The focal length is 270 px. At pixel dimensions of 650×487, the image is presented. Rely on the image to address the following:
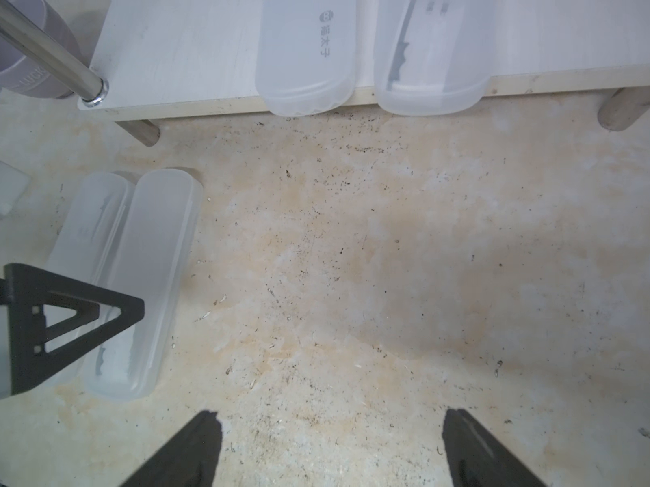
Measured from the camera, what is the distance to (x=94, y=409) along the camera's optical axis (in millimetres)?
265

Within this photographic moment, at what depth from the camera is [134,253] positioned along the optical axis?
293 mm

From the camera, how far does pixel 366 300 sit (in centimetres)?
22.5

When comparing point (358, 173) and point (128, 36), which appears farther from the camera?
point (128, 36)

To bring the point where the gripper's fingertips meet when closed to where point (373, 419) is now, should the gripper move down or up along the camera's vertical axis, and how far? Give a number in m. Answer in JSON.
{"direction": "down", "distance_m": 0.071}

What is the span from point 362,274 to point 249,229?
11.8 cm

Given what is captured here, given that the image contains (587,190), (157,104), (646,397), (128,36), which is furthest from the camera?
(128,36)

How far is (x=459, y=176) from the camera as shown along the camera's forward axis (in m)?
0.233

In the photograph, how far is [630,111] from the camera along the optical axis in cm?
19.6

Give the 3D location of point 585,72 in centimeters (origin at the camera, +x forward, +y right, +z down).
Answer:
(16.6, 15.9, -9.7)

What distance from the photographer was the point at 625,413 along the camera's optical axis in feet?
0.546

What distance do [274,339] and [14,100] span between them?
0.541m

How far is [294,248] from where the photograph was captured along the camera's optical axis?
252 mm

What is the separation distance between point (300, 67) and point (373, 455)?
28.1 cm

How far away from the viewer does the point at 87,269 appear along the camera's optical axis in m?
0.297

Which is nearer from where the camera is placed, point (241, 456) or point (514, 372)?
point (514, 372)

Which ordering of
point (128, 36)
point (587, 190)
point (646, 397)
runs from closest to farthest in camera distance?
point (646, 397), point (587, 190), point (128, 36)

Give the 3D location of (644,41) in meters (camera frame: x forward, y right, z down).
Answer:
(0.161, 0.189, -0.111)

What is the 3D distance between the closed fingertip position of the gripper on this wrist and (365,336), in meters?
0.129

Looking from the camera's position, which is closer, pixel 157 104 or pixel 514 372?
pixel 514 372

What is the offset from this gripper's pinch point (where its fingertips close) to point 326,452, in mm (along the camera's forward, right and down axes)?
(110, -3, 95)

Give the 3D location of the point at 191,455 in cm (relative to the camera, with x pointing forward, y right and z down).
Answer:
(7.2, -3.6, 5.3)

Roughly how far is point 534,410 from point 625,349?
71mm

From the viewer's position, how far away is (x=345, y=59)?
0.690 feet

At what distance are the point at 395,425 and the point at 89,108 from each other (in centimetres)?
38.4

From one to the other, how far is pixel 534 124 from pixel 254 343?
0.970ft

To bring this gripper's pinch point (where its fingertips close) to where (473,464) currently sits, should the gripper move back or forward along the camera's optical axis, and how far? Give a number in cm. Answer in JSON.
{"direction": "back", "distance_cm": 2.2}
